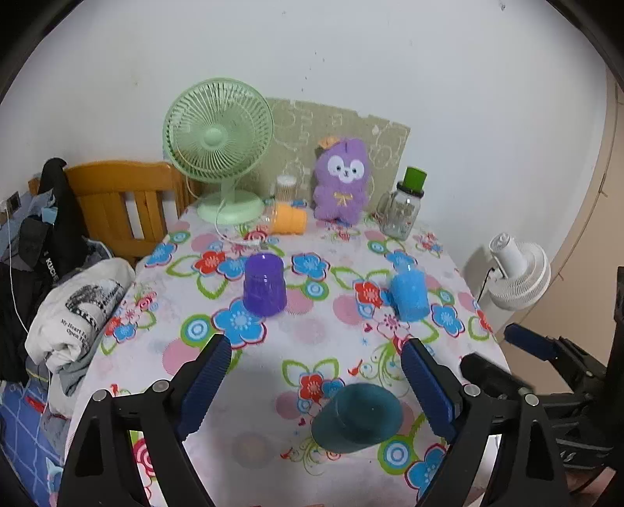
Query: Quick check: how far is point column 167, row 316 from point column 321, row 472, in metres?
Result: 0.297 metres
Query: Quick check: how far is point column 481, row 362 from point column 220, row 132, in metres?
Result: 0.458 metres
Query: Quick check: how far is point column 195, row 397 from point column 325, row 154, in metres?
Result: 0.579 metres
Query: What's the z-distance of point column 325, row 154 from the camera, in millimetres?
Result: 540 millimetres
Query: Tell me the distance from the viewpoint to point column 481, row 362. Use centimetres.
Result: 10.5 centimetres
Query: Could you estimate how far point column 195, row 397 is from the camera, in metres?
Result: 0.073 metres
